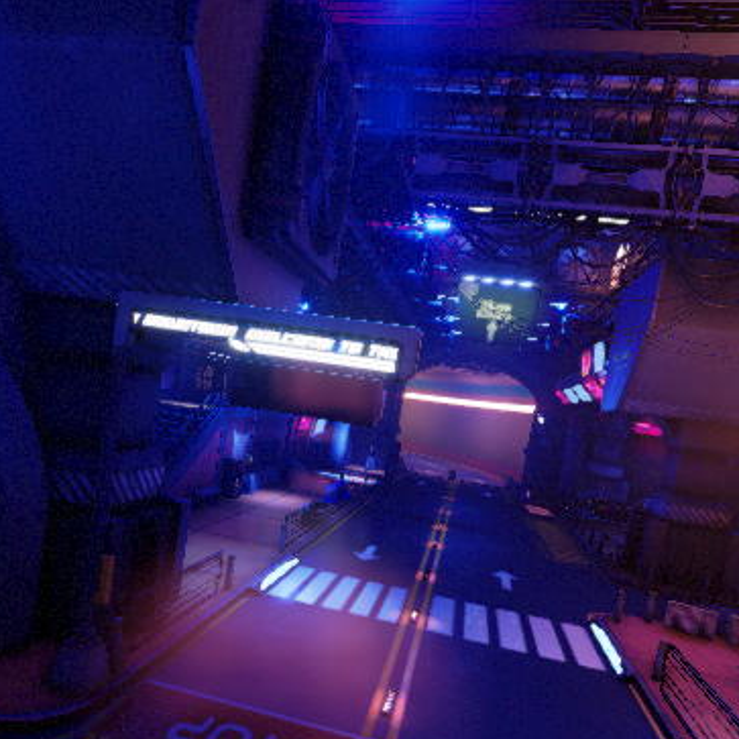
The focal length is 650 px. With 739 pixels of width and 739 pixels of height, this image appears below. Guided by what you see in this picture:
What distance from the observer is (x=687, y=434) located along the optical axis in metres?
30.4

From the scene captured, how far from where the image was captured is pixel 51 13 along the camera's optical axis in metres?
10.3

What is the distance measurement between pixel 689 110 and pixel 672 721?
20.3 meters

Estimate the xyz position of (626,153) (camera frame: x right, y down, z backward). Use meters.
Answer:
(9.06, -7.49, -25.52)

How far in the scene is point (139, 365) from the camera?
14824 millimetres

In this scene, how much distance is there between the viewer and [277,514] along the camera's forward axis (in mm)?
30570

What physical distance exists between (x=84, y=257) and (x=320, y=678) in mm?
10129

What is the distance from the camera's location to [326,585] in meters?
20.7

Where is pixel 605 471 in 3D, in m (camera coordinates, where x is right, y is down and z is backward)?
(19.65, 8.97, -56.00)

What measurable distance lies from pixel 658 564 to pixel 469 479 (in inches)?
1479

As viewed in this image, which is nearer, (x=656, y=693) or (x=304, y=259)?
(x=304, y=259)

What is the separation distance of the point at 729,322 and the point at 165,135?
24041mm

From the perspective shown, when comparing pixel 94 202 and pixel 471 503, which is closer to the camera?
pixel 94 202

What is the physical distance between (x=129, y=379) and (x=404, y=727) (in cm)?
950

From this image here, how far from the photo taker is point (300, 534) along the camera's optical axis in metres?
26.5

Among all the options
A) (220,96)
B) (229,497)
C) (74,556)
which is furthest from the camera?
(229,497)

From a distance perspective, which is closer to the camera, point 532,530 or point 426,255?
point 426,255

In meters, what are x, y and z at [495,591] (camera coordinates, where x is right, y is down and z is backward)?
(4.61, 8.33, -23.70)

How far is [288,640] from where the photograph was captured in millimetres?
15418

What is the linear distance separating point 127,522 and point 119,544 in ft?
2.26

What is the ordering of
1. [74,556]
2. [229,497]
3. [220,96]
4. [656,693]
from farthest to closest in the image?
1. [229,497]
2. [656,693]
3. [74,556]
4. [220,96]

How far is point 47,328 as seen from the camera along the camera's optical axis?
1384 centimetres

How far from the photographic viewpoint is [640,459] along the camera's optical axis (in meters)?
58.8
